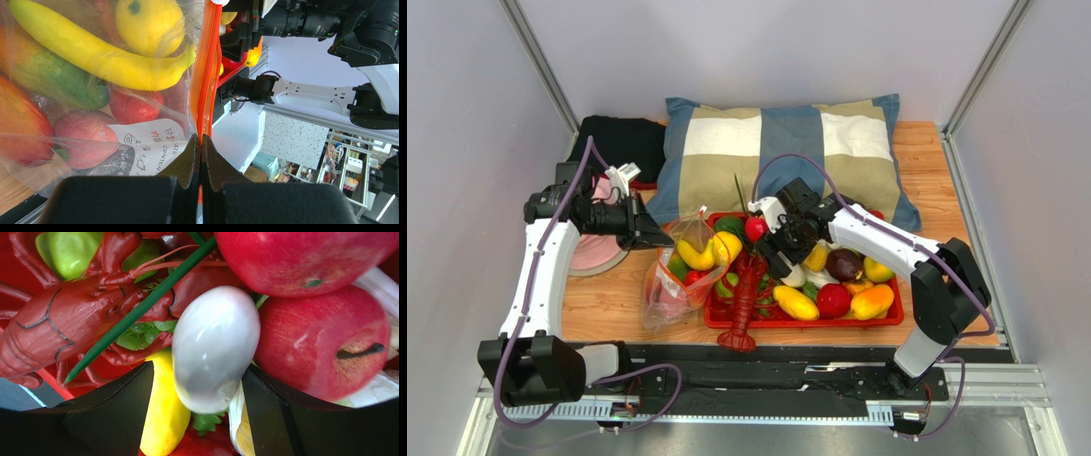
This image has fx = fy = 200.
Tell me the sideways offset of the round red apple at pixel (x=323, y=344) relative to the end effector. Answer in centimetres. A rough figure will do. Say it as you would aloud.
Right six centimetres

